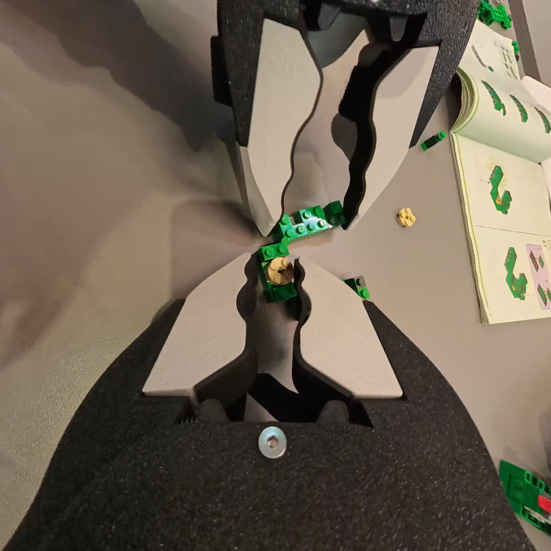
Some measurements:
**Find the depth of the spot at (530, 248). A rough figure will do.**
The scene depth at the spot at (530, 248) is 11 inches.

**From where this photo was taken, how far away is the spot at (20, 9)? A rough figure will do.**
Looking through the camera, the spot at (20, 9) is about 5 inches away.

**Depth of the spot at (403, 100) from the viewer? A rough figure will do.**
The spot at (403, 100) appears at a camera distance of 4 inches.

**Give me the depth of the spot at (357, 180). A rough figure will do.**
The spot at (357, 180) has a depth from the camera of 5 inches.

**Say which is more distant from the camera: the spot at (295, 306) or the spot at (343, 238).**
Between the spot at (295, 306) and the spot at (343, 238), the greater distance from the camera belongs to the spot at (343, 238).

